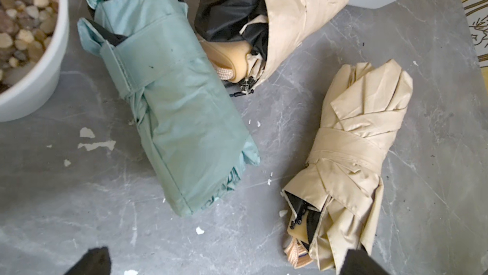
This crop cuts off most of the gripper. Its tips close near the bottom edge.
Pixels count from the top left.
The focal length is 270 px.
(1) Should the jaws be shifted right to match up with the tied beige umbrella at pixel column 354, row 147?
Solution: yes
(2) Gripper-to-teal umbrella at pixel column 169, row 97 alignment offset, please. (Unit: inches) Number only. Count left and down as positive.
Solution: [+1.3, -0.9]
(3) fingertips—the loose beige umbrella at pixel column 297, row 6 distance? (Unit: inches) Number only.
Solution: 7.0
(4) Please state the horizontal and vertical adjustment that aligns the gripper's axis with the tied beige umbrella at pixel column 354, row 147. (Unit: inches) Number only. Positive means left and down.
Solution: [-4.3, +1.4]
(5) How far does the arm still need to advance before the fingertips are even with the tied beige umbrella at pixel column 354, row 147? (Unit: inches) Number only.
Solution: 4.9
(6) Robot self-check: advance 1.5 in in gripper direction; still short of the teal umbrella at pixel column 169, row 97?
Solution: yes
